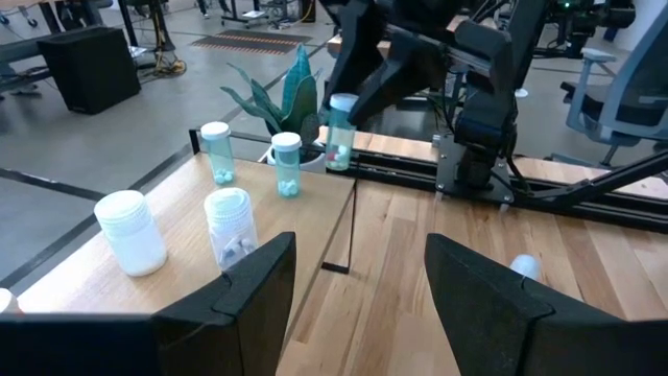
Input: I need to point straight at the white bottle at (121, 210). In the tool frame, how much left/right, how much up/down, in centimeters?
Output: 16 cm left, 4 cm down
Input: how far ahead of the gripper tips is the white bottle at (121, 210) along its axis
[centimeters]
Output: 12 cm
